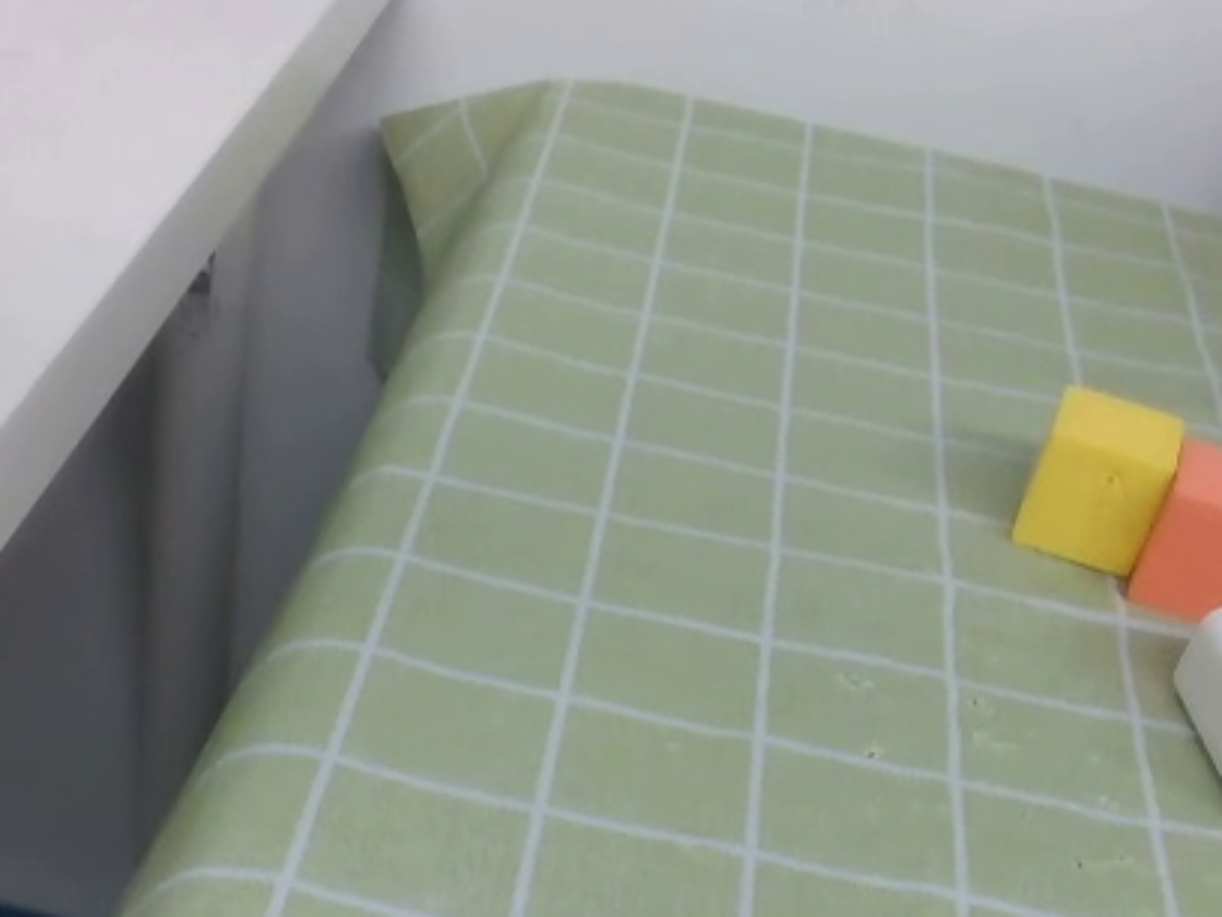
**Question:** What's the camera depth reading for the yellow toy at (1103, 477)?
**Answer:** From the viewpoint of this photo, the yellow toy at (1103, 477) is 0.497 m away.

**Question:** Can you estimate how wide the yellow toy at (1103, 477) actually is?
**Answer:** Measured across, the yellow toy at (1103, 477) comes to 0.034 m.

